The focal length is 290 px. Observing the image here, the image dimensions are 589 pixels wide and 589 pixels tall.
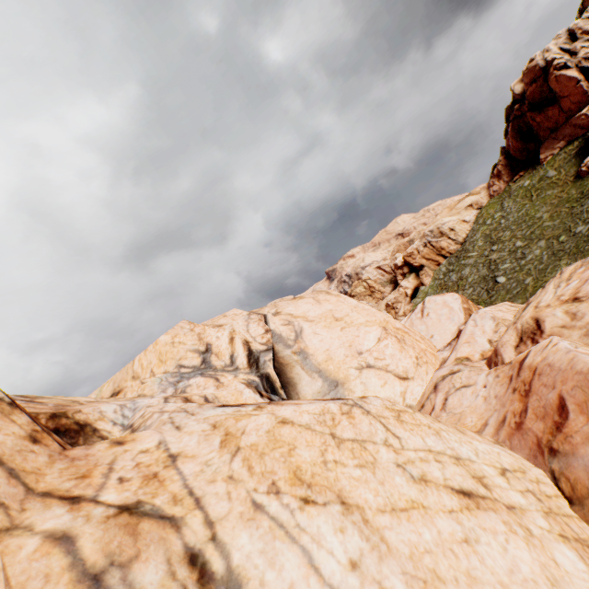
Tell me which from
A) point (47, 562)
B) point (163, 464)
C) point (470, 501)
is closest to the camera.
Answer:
point (47, 562)

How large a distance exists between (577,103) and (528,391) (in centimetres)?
4775

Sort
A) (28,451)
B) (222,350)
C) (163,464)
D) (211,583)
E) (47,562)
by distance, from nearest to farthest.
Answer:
(47,562) < (211,583) < (28,451) < (163,464) < (222,350)

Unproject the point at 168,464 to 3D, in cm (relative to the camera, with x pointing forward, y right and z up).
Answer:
(428, -183, -247)

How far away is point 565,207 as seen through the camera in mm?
31812

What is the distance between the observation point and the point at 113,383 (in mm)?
10688

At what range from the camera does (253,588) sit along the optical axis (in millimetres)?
2951

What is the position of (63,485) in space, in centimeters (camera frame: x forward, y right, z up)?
(330, -258, -214)

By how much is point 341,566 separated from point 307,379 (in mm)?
8730

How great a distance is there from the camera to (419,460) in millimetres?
5660

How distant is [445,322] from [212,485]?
1576 centimetres

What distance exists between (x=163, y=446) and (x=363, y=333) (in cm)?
1164

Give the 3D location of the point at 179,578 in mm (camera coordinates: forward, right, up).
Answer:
(2785, -1084, -2685)

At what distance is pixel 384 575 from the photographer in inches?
136

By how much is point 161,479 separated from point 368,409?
4.75m

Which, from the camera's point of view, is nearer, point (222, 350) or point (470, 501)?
point (470, 501)

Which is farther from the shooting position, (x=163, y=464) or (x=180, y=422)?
(x=180, y=422)

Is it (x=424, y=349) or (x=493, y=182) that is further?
(x=493, y=182)

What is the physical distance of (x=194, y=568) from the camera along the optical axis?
9.62 feet

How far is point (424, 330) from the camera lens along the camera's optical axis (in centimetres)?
1742

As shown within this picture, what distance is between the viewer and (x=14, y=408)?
3.96 meters

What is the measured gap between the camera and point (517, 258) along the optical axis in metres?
34.0

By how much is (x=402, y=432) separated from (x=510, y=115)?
59.0 meters
